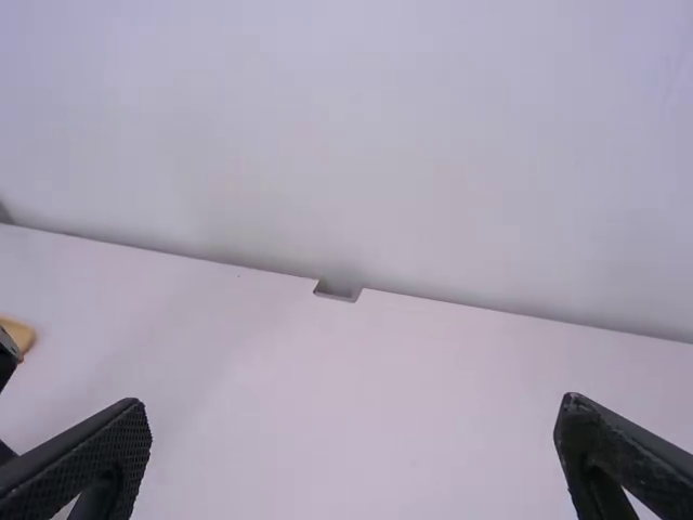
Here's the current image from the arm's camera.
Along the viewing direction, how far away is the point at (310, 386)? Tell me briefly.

Roughly 47.2 centimeters from the viewpoint.

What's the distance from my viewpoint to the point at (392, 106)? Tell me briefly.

Roughly 44.6 centimeters.

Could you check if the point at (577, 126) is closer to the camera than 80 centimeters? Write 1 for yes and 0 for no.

1

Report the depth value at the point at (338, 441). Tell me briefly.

It's 41.8 centimeters away.

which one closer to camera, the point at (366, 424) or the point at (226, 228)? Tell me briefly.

That's the point at (366, 424).

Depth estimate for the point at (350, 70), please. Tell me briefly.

Estimated at 43.8 centimeters.

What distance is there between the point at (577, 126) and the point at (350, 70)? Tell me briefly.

~22.9 centimeters

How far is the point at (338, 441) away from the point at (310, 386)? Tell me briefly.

It's about 7.4 centimeters.

